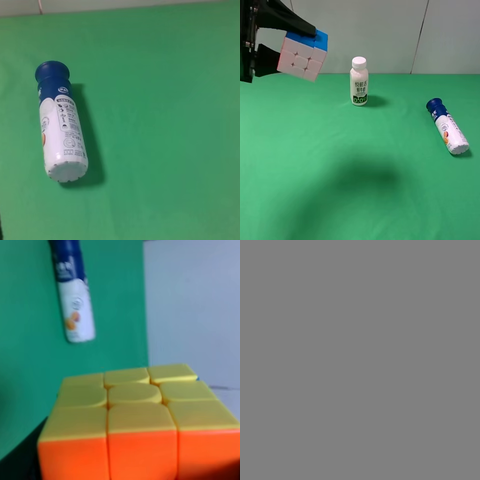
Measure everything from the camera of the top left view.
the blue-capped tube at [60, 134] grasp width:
0.048 m
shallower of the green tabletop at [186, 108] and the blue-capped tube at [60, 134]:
the blue-capped tube
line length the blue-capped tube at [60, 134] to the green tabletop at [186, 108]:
0.200 m
